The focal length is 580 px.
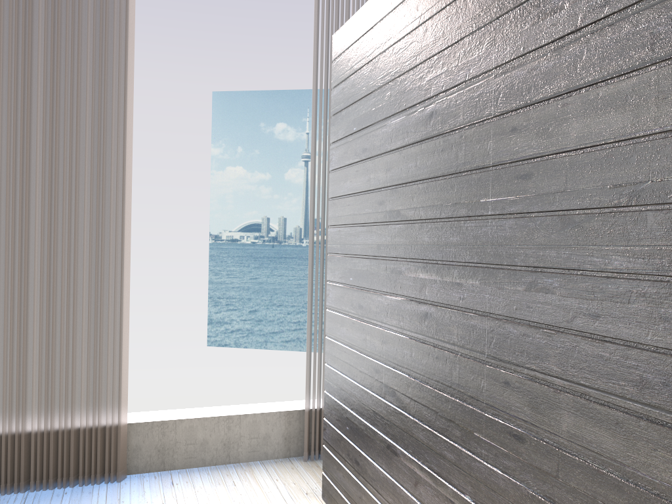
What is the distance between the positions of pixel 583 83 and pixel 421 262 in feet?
2.58

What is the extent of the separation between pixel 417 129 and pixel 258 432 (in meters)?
1.98

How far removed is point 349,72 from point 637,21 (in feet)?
4.96

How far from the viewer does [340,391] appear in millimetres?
2491

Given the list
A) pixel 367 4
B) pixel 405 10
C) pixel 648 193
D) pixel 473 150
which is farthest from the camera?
pixel 367 4

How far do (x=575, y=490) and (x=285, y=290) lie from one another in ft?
105

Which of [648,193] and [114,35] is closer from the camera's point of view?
[648,193]

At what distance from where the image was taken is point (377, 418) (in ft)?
7.02

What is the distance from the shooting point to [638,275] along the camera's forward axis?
1.07 m

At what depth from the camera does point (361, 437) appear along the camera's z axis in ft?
7.44

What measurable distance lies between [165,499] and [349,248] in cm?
143

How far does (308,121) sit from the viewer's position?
107 ft

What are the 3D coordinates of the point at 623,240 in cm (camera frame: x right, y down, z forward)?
(54, -2, 110)

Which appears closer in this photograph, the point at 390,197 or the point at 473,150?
the point at 473,150

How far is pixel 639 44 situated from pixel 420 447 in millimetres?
1280

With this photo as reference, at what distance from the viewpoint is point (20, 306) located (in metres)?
2.67

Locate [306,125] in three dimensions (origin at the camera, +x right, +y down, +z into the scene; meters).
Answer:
(-1.67, -7.11, 32.57)

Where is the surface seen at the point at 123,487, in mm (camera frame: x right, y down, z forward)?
(-1015, 1122, 2774)

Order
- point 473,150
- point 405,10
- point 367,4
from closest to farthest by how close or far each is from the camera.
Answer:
1. point 473,150
2. point 405,10
3. point 367,4

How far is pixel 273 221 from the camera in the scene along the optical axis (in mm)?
32925

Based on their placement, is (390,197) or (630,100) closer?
(630,100)

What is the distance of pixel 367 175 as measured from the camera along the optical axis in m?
2.26

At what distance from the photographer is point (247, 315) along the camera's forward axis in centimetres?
3324
